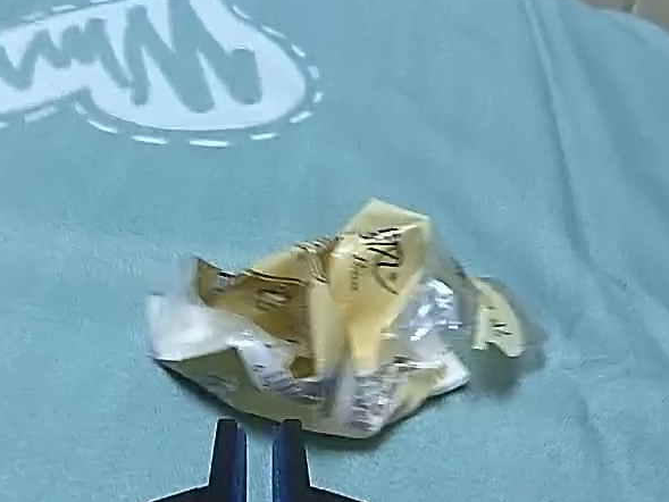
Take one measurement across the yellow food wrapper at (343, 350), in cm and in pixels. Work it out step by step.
True size ~ 4.7 cm
Endpoints: (306, 242), (372, 435)
Size in the image = sqrt((372 - 306)**2 + (435 - 242)**2) = 204 px
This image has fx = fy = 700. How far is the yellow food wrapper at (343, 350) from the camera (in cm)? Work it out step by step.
Depth = focal length * true size / size in the image = 700 * 4.7 / 204 = 16.1 cm
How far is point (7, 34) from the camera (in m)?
0.30
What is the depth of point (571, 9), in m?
0.34
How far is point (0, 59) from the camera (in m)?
0.28
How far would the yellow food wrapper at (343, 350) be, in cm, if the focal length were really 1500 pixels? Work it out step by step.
Depth = focal length * true size / size in the image = 1500 * 4.7 / 204 = 34.6 cm
